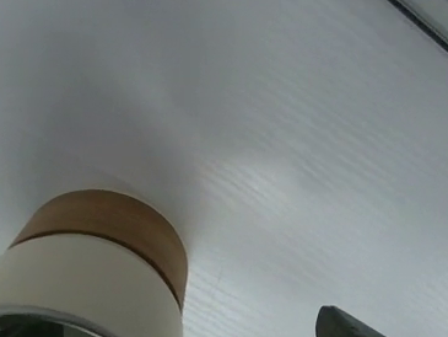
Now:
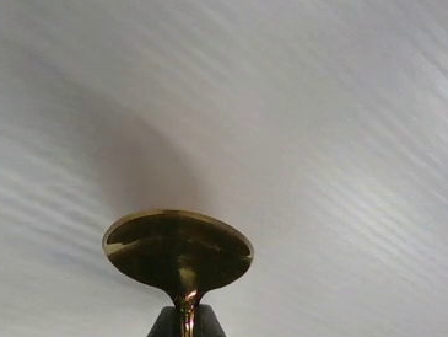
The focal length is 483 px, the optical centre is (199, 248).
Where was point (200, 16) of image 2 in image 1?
[416, 269]
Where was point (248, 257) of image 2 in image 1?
moved
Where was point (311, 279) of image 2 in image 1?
out of view
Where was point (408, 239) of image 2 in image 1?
out of view
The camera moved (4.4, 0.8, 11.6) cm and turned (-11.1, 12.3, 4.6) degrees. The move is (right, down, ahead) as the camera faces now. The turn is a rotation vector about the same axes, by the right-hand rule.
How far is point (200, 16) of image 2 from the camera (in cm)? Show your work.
In image 1: (416, 269)
Lens distortion: small
Corrected for the turn = (416, 269) rotated by (11.1, -12.3, -4.6) degrees = (300, 164)
Parallax in y = 164 - 16 = 148 px
Pixels from centre = 164 - 248 = -84 px
Depth = (focal length · move down - pixels from centre · move ahead) / parallax = (483 · 0.8 - (-84) · 11.6) / 148 = (386.4 - (-974.4)) / 148 = 1360.8 / 148 = 9.2 cm
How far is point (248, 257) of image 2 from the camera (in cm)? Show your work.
In image 1: it moved, so can't triangulate
Depth ≈ 12.7 cm
